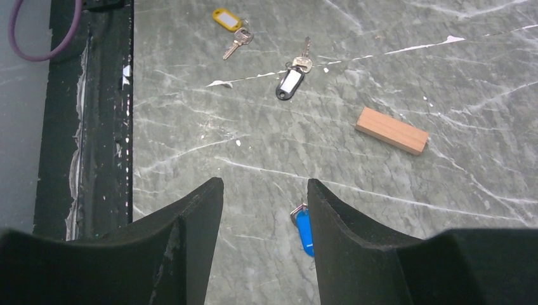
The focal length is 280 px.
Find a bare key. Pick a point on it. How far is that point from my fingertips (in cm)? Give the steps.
Where the fingertips would meet: pixel (263, 185), depth ≈ 14.9 cm
Bare key: pixel (243, 36), depth ≈ 37.2 cm
Ahead = object depth - fingertip depth = 37.2 - 14.9 = 22.3 cm
Right of the fingertips ≈ -3.5 cm
Down from the fingertips ≈ -17.4 cm
Straight-line distance = sqrt(ahead^2 + right^2 + down^2) = sqrt(22.3^2 + (-3.5)^2 + (-17.4)^2) = 28.5 cm
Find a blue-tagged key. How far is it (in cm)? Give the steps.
Location: (299, 215)
Opposite edges: (298, 206), (304, 250)
Size in pixels = sqrt((304 - 298)^2 + (250 - 206)^2) = 44 px
Physical size ≈ 4.6 cm
Distance = focal length * physical size / size in pixels = 280 * 4.6 / 44 = 29.3 cm
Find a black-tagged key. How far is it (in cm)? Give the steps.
Location: (294, 76)
Opposite edges: (279, 99), (299, 67)
Size in pixels = sqrt((299 - 279)^2 + (99 - 67)^2) = 38 px
Physical size ≈ 4.9 cm
Distance = focal length * physical size / size in pixels = 280 * 4.9 / 38 = 36.1 cm
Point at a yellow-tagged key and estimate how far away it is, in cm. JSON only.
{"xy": [228, 20], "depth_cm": 37.8}
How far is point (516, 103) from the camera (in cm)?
31.3
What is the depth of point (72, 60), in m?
0.384
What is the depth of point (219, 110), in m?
0.346
